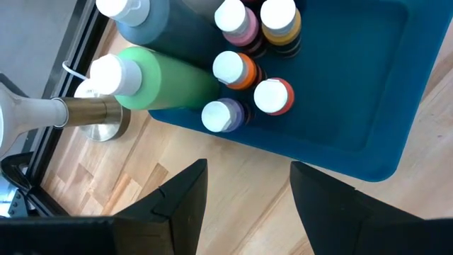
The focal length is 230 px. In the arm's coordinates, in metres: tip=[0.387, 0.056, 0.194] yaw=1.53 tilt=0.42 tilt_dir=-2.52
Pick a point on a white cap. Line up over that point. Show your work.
White cap: at (128, 10)
Where the gripper would land: (272, 146)
Offset right in the picture ≈ -0.083 m
Offset up in the picture ≈ 0.097 m
Picture right, in the arm's axes = (cos(yaw), sin(yaw)) = (cos(1.53), sin(1.53)) = (0.041, 0.999)
Picture up, in the arm's axes = (-sin(yaw), cos(yaw)) = (-0.999, 0.041)
Move = offset right × picture right + offset up × picture up = -0.083 × (0.041, 0.999) + 0.097 × (-0.999, 0.041) = (-0.100, -0.079) m
New position = tip + move = (0.387, 0.056) + (-0.100, -0.079) = (0.287, -0.023) m
Distance to move = √((-0.100)² + (-0.079)²) = 0.127 m
Already lined up (within 0.02 m)? 0.127 ≥ 0.02, so no
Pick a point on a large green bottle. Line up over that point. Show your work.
Large green bottle: at (153, 81)
Where the gripper would land: (272, 146)
Offset right in the picture ≈ -0.081 m
Offset up in the picture ≈ 0.054 m
Picture right, in the arm's axes = (cos(yaw), sin(yaw)) = (cos(1.53), sin(1.53)) = (0.041, 0.999)
Picture up, in the arm's axes = (-sin(yaw), cos(yaw)) = (-0.999, 0.041)
Move = offset right × picture right + offset up × picture up = -0.081 × (0.041, 0.999) + 0.054 × (-0.999, 0.041) = (-0.057, -0.079) m
New position = tip + move = (0.387, 0.056) + (-0.057, -0.079) = (0.330, -0.023) m
Distance to move = √((-0.057)² + (-0.079)²) = 0.097 m
Already lined up (within 0.02 m)? 0.097 ≥ 0.02, so no
